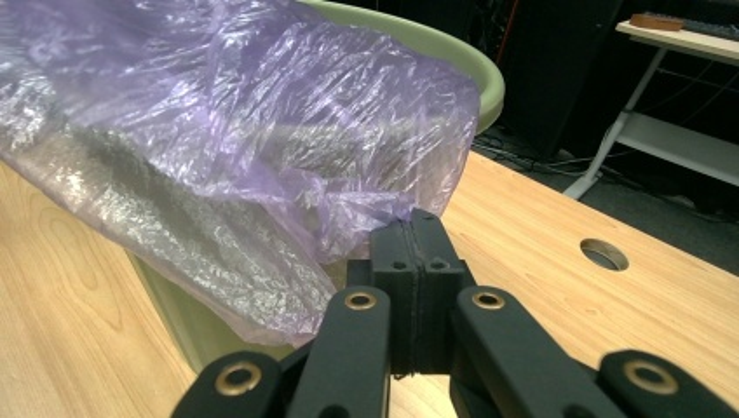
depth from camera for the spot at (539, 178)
182.2 cm.

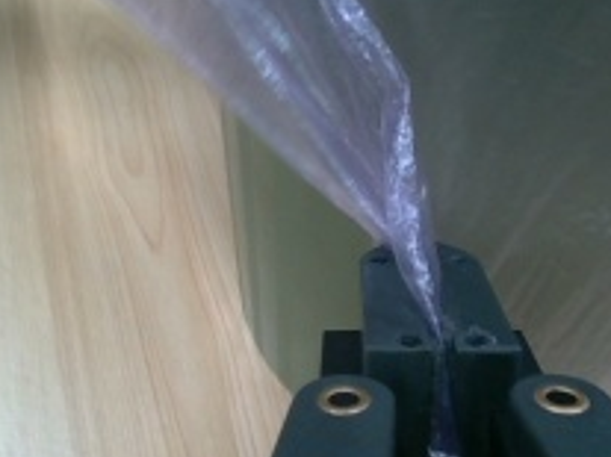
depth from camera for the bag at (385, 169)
10.2 cm.

